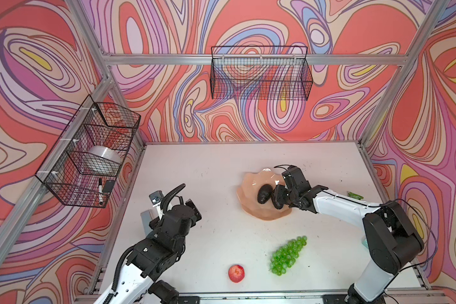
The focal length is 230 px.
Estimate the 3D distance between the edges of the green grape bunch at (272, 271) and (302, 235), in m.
0.186
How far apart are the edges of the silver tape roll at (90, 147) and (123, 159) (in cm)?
10.7
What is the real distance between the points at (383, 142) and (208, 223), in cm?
90.5
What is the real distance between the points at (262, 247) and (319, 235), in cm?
23.5
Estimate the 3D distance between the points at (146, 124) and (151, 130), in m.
0.037
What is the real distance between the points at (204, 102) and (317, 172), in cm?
63.3
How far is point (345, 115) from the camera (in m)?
1.166
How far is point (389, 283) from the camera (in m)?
0.571
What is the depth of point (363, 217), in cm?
50.5
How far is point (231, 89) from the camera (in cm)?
104.7
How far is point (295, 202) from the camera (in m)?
0.774
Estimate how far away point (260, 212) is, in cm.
95.9
